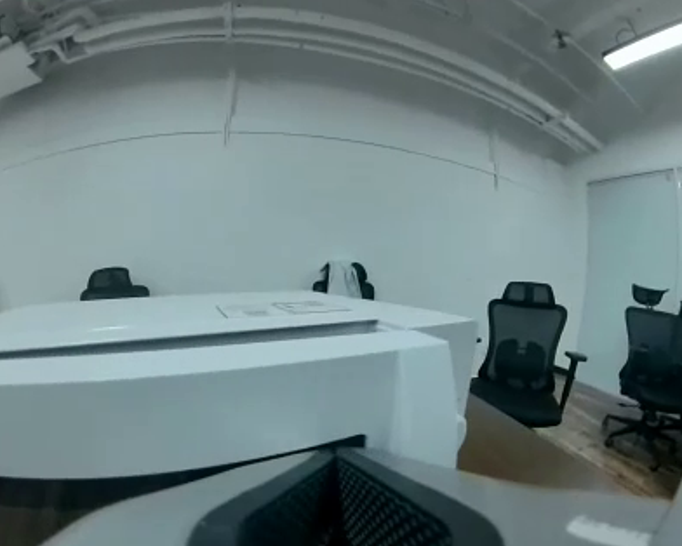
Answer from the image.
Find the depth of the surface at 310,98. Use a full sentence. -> The estimated depth of the surface at 310,98 from the camera is 79.3 inches.
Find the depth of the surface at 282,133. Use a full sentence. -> The estimated depth of the surface at 282,133 from the camera is 76.9 inches.
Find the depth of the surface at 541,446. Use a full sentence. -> The estimated depth of the surface at 541,446 from the camera is 14.0 inches.
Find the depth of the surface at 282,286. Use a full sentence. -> The estimated depth of the surface at 282,286 from the camera is 75.5 inches.
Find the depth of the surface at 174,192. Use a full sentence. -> The estimated depth of the surface at 174,192 from the camera is 68.5 inches.
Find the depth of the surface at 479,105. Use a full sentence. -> The estimated depth of the surface at 479,105 from the camera is 96.3 inches.
